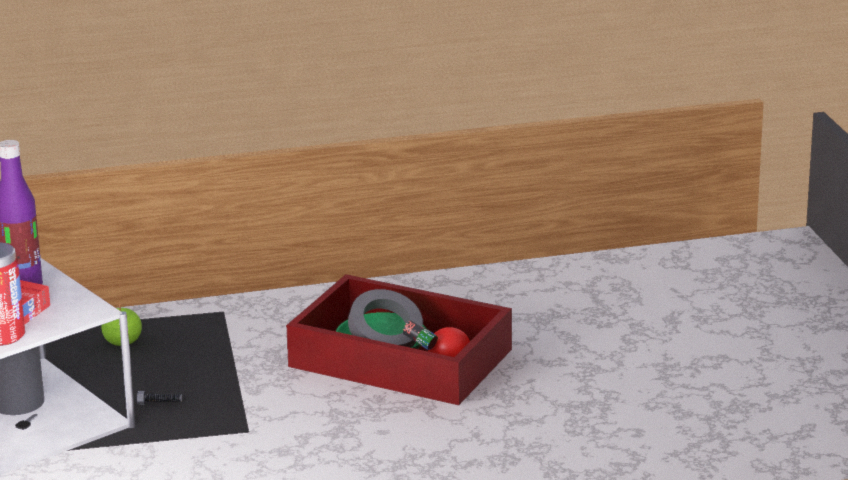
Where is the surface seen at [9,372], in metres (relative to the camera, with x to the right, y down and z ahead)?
(-0.627, 0.200, 3.358)

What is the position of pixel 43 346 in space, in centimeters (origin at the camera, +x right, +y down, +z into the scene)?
(-60.7, 17.0, 354.4)

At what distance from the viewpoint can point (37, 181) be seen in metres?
3.911

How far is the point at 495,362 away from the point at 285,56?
3827 millimetres

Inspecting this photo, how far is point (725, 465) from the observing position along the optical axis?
3.237 m

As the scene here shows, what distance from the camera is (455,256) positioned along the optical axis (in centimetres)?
416.8

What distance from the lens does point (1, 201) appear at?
329.5 cm

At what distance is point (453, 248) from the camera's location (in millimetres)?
4160

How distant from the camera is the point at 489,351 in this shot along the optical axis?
137.17 inches

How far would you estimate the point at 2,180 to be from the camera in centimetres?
329.3

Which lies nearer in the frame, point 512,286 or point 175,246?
point 512,286

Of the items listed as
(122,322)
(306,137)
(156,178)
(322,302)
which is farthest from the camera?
(306,137)

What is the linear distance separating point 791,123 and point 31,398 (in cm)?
371.0

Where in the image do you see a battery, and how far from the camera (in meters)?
(420, 335), 3.457 meters

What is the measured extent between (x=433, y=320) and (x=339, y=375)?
203mm

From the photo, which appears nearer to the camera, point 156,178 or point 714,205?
point 156,178

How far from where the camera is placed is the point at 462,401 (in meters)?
3.419

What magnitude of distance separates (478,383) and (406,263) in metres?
0.717
